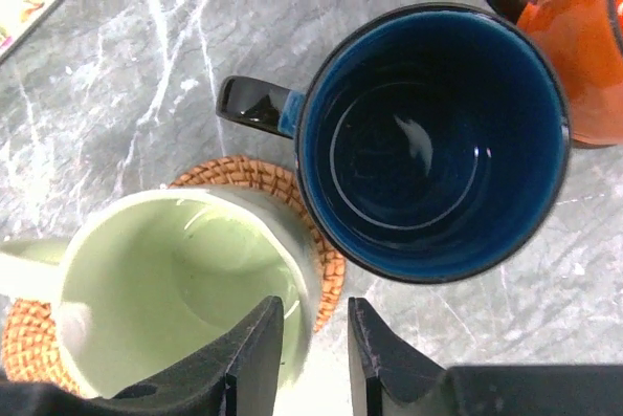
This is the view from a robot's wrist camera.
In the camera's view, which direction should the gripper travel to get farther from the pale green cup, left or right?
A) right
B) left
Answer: A) right
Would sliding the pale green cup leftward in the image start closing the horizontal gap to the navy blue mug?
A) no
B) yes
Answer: A) no
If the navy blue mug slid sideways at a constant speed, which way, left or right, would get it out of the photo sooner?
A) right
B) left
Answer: A) right
